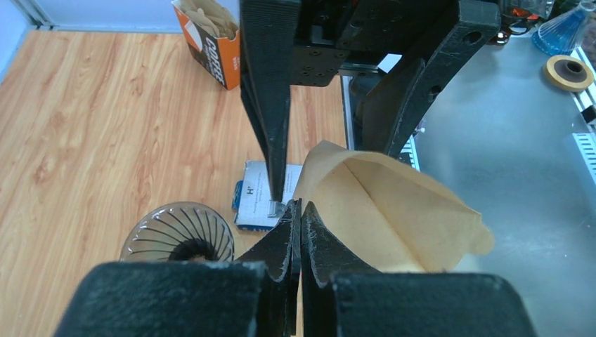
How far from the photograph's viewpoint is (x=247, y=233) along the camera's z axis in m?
0.504

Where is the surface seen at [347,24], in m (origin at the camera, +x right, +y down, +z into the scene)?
(0.020, -0.068, 0.140)

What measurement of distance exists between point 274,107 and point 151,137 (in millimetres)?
511

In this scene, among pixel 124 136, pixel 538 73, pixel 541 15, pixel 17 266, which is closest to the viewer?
pixel 17 266

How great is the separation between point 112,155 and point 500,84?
32.18 inches

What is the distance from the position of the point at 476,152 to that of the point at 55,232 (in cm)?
76.3

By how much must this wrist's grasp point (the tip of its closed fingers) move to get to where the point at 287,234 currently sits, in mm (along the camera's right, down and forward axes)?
(-4, 3, -51)

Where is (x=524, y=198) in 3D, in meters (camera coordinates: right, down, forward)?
(0.405, 0.050, 0.551)

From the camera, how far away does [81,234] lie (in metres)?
0.492

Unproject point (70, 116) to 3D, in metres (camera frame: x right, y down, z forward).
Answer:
(-0.458, -0.107, 0.591)

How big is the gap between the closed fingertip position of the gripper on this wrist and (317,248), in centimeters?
6.2

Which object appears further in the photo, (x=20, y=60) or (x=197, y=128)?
(x=20, y=60)

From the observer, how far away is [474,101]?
0.646 m

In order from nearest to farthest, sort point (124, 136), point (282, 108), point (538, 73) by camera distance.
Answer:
point (282, 108)
point (124, 136)
point (538, 73)

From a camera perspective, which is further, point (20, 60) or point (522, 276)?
point (20, 60)

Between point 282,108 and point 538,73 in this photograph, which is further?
point 538,73

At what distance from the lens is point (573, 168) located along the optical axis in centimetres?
58.3

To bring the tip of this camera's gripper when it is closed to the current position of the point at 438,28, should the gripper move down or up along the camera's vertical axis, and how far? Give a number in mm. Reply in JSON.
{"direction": "up", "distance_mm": 82}

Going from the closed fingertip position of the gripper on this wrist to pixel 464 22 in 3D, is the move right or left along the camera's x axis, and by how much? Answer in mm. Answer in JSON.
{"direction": "right", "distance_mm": 68}

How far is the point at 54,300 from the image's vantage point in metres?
0.449

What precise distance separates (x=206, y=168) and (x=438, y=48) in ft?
1.588

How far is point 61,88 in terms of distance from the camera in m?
0.619

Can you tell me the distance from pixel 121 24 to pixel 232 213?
60.3cm

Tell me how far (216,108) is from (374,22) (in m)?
0.522

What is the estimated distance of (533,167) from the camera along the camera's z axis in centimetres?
58.0

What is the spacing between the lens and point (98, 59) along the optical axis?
2.159 feet

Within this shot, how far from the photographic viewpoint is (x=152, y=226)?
31.4 centimetres
